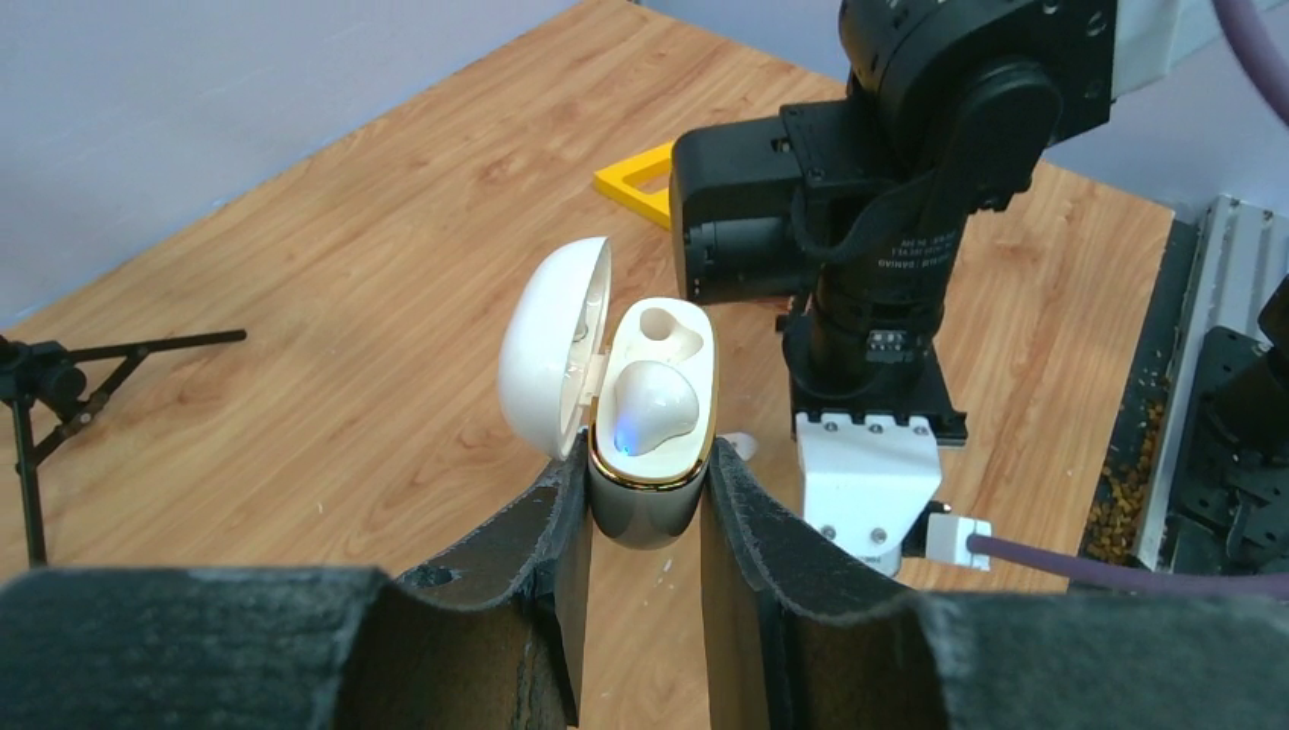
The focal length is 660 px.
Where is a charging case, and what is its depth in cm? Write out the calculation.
Position in the image: (561, 365)
Edges: (513, 317), (707, 462)
Span in pixels = √((707 - 513)² + (462 - 317)²) = 242 px
True span ≈ 4.1 cm
Depth = focal length · true span / span in pixels = 660 · 4.1 / 242 = 11.2 cm
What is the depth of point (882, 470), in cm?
26.5
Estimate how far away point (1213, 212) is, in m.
0.641
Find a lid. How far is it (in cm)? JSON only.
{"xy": [561, 311], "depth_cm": 11.1}
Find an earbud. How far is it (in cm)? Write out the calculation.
Position in the image: (655, 394)
Edges: (656, 361), (656, 446)
Span in pixels = 446 - 361 = 85 px
True span ≈ 1.5 cm
Depth = focal length · true span / span in pixels = 660 · 1.5 / 85 = 11.6 cm
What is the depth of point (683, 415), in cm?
11.5
